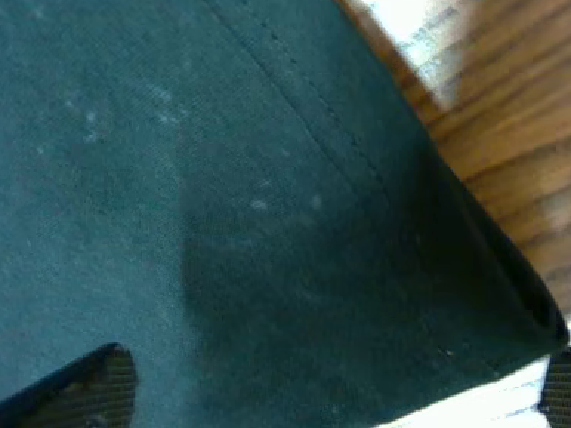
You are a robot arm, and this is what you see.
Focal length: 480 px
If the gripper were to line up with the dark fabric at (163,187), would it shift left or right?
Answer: Left
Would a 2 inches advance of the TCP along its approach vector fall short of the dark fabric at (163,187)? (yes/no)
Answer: No
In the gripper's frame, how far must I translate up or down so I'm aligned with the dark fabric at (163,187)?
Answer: Up: 1.2 inches
